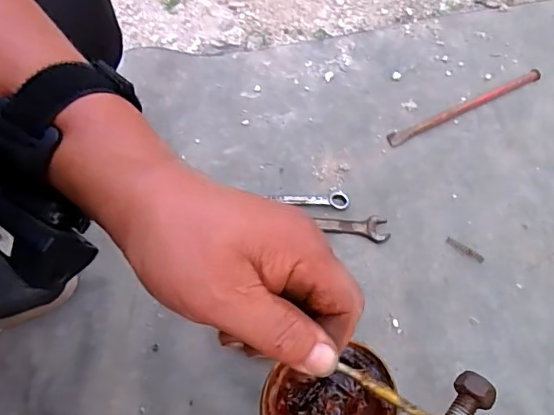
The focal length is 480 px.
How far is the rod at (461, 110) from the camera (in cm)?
74.6
